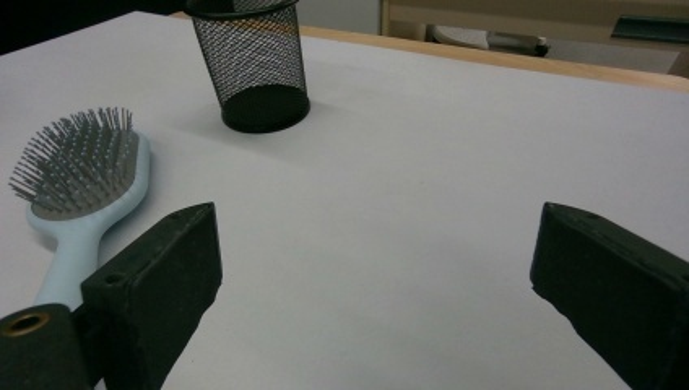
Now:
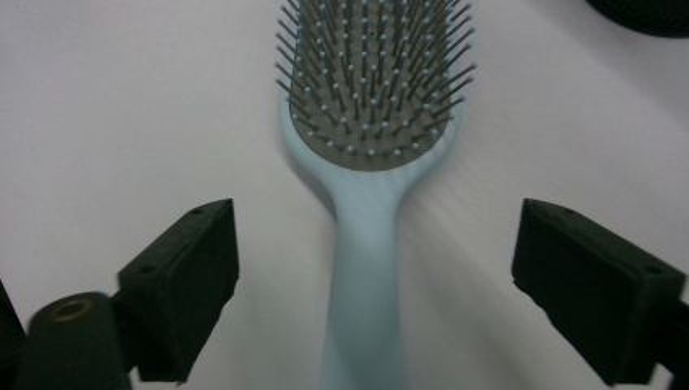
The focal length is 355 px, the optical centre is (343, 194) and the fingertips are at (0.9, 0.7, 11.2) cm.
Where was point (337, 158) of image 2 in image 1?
[58, 217]
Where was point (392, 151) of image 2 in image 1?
[94, 203]
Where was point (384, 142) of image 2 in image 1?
[88, 200]
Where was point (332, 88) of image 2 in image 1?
[51, 182]
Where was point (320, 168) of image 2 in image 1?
[48, 226]
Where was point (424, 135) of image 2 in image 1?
[114, 191]
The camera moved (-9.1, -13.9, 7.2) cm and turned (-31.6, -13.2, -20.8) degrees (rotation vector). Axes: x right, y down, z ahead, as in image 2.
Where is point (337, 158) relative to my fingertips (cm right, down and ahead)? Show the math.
Same point in image 1: (58, 217)
Lens distortion: small
With the camera's turn undone = (58, 217) rotated by (31.6, 13.2, 20.8) degrees = (179, -78)
Disparity in y = -78 - 158 = -236 px
Pixels from centre = -78 - 194 = -272 px
Depth = (focal length * move down - pixels from centre * move ahead) / disparity = (355 * (-13.9) - (-272) * 7.2) / (-236) = (-4934.5 - (-1958.4)) / (-236) = -2976.1 / (-236) = 12.6 cm
Right of the camera = (x - centre x) * depth / focal length = (337 - 343) * 12.6 / 355 = -0.2 cm
Down from the camera = (y - centre y) * depth / focal length = (158 - 194) * 12.6 / 355 = -1.3 cm
From the fingertips = (right, down, depth) - fingertips = (-0.2, -1.3, 12.6) - (0.9, 0.7, 11.2) = (-1.1, -2.0, 1.4) cm
Would closing now pinch that exact spot? no
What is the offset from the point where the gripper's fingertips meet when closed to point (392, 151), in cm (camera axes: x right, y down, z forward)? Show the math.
Same point in image 1: (94, 203)
Lens distortion: small
With the camera's turn undone = (94, 203) rotated by (31.6, 13.2, 20.8) degrees = (213, -84)
Disparity in y = -84 - 151 = -235 px
Pixels from centre = -84 - 194 = -278 px
Depth = (focal length * move down - pixels from centre * move ahead) / disparity = (355 * (-13.9) - (-278) * 7.2) / (-235) = (-4934.5 - (-2001.6)) / (-235) = -2932.9 / (-235) = 12.5 cm
Right of the camera = (x - centre x) * depth / focal length = (392 - 343) * 12.5 / 355 = 1.7 cm
Down from the camera = (y - centre y) * depth / focal length = (151 - 194) * 12.5 / 355 = -1.5 cm
From the fingertips = (right, down, depth) - fingertips = (1.7, -1.5, 12.5) - (0.9, 0.7, 11.2) = (0.8, -2.2, 1.3) cm
Would closing now pinch that exact spot? no
